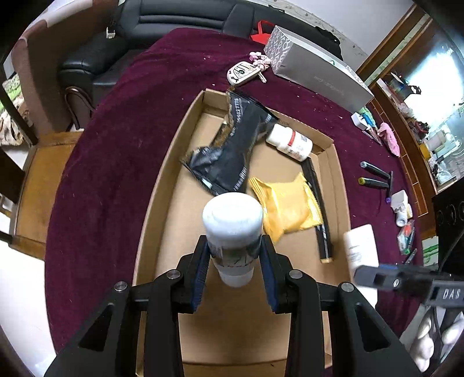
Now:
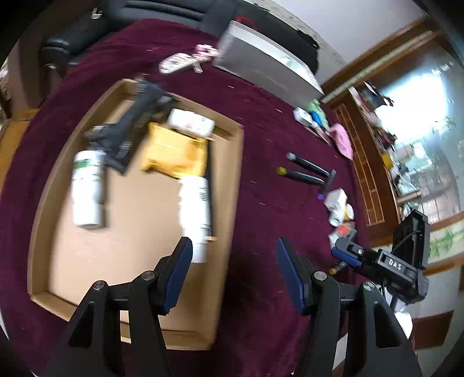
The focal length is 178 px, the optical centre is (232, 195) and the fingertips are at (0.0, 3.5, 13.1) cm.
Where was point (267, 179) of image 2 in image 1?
[352, 190]
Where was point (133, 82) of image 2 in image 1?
[219, 94]
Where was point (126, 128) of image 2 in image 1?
[239, 151]
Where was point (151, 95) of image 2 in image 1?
[254, 113]
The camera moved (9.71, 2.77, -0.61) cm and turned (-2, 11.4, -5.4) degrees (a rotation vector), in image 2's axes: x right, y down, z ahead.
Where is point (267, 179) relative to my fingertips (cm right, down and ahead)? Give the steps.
Match in image 1: (352, 190)
Lens distortion: too large to triangulate
Estimated depth ≈ 30.9 cm
Right of the camera = (x - centre x) * depth / focal length = (267 - 232) * 30.9 / 178 = 6.1 cm
Down from the camera = (y - centre y) * depth / focal length = (179 - 195) * 30.9 / 178 = -2.8 cm
Offset = (right, down, depth) - fingertips = (6.1, -2.8, 30.9) - (0.0, 3.5, 13.1) = (6.1, -6.3, 17.8) cm
Between the fingers? no
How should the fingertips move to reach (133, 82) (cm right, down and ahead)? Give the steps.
Match in image 1: (219, 94)
Lens distortion: too large to triangulate
Estimated depth ≈ 18.5 cm
Right of the camera ≈ -14.1 cm
Down from the camera ≈ -16.0 cm
Offset = (right, down, depth) - fingertips = (-14.1, -16.0, 18.5) - (0.0, 3.5, 13.1) = (-14.1, -19.5, 5.4) cm
Between the fingers? no
